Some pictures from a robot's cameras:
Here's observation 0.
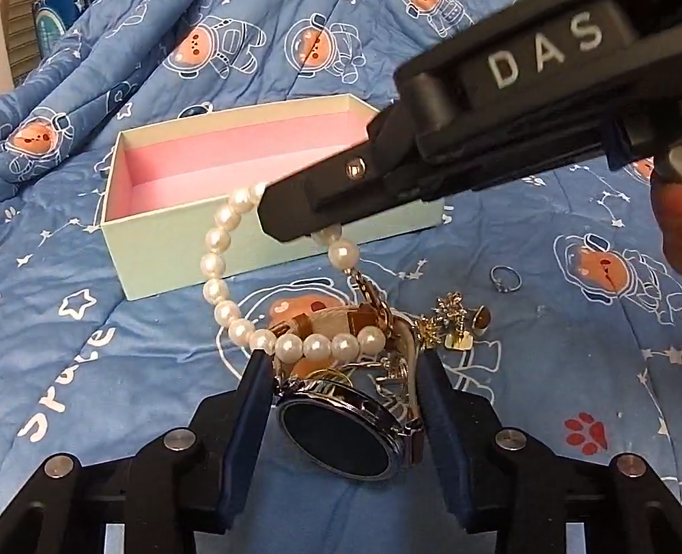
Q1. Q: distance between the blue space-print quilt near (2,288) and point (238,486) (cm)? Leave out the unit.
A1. 21.9

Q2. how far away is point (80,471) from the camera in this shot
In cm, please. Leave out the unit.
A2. 6.5

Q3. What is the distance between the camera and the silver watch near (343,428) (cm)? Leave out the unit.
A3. 11.5

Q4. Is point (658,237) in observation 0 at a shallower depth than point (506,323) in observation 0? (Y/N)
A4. N

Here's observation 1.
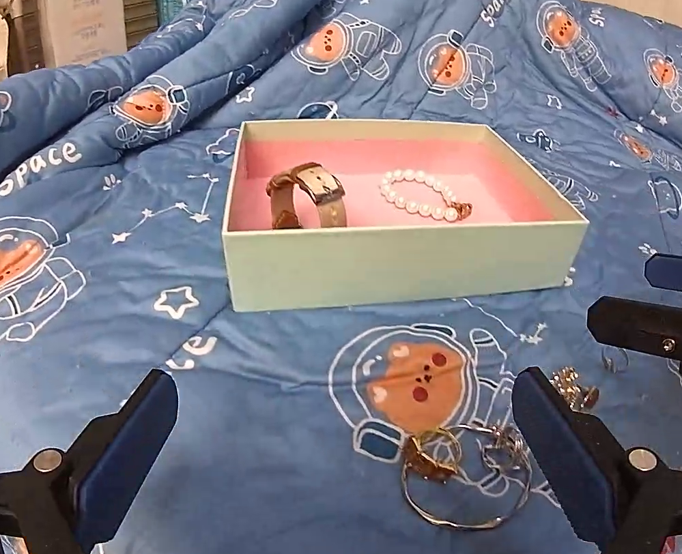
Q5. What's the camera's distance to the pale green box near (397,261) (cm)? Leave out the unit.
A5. 20.1

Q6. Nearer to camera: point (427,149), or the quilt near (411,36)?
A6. point (427,149)

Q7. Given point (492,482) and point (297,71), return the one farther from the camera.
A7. point (297,71)

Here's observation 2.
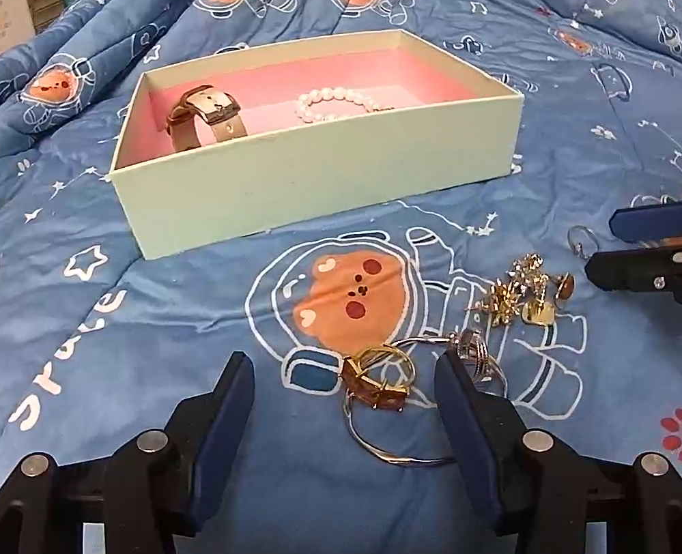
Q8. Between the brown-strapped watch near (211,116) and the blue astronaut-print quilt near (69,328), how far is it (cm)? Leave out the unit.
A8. 10.8

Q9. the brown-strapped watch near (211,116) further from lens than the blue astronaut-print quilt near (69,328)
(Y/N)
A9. Y

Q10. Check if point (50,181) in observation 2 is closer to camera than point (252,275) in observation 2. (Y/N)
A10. N

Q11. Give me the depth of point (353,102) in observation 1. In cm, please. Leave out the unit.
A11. 41.9

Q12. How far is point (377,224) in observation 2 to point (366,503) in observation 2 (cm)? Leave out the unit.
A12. 11.8

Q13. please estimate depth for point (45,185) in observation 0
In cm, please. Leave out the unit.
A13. 29.2

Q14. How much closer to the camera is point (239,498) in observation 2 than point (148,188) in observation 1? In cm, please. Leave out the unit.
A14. 18.2

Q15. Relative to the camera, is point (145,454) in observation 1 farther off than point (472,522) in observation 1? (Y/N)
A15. N

